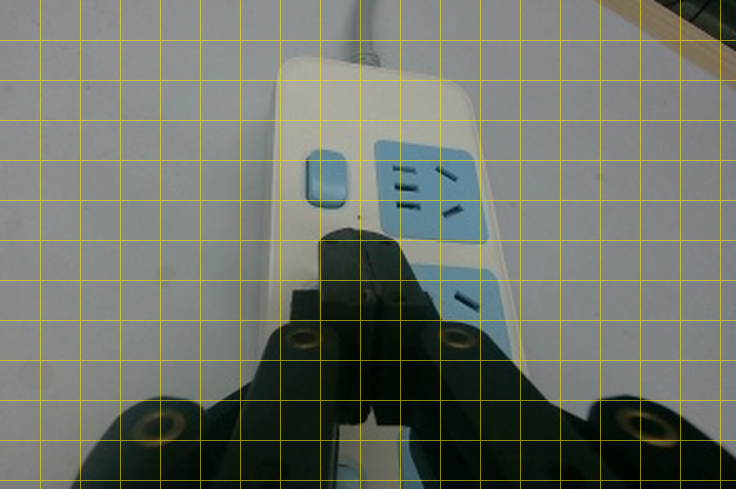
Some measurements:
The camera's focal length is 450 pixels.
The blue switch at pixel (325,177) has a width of 0.011 m.
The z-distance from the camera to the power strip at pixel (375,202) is 0.132 m.
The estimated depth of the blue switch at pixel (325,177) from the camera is 0.129 m.
